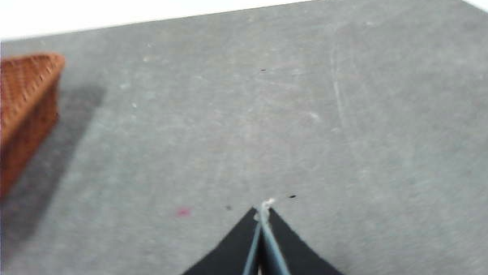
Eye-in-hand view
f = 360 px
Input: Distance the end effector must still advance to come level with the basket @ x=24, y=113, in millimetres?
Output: 204 millimetres forward.
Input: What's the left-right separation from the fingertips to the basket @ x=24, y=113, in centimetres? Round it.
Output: Looks like 22 centimetres left.
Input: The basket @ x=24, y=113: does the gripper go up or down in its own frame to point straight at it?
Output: Go down.
